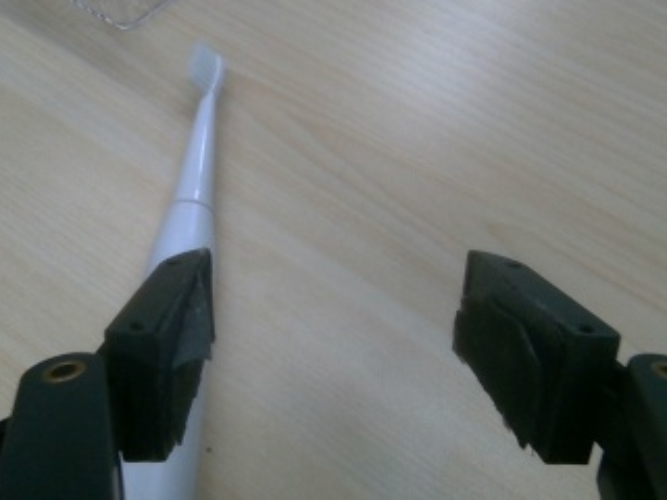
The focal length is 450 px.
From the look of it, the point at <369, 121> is 8.4 in from the camera.
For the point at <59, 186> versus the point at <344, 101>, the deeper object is the point at <344, 101>.
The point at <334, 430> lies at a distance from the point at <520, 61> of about 8.3 in.
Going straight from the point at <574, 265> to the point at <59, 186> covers 8.4 in.
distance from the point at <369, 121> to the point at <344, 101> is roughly 0.6 in
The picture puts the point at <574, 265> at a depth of 7.7 in.
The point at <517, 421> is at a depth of 3.2 in.
